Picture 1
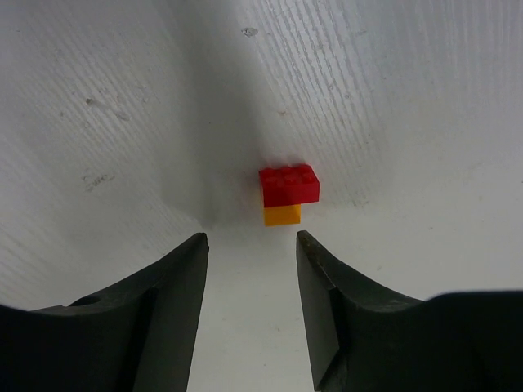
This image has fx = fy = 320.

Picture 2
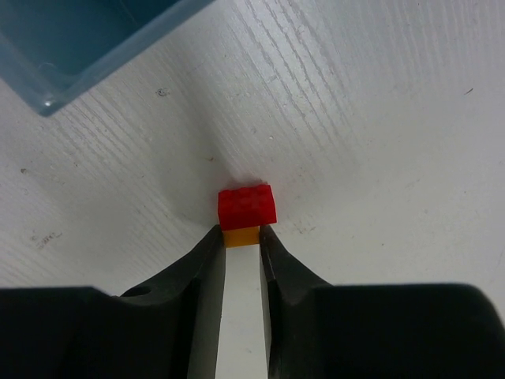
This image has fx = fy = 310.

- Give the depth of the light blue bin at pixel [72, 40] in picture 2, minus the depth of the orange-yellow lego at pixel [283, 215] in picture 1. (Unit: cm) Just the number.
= -4.0
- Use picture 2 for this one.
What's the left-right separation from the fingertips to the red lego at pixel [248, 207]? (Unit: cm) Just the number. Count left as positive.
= -0.3
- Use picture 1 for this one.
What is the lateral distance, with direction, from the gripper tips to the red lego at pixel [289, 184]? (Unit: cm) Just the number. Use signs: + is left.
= -1.6
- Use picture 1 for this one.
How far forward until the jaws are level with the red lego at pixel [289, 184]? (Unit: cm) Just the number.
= 0.9
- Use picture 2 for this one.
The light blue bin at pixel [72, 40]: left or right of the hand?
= left
